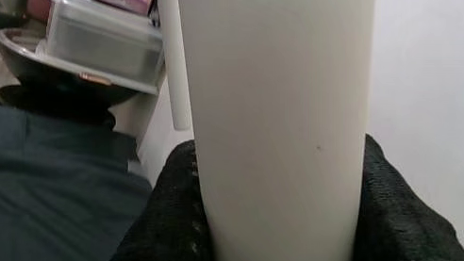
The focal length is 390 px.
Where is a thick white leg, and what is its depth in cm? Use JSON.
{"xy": [275, 102], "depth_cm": 5.6}
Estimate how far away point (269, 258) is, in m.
0.062
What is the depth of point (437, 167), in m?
0.285
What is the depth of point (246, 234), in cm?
6.2
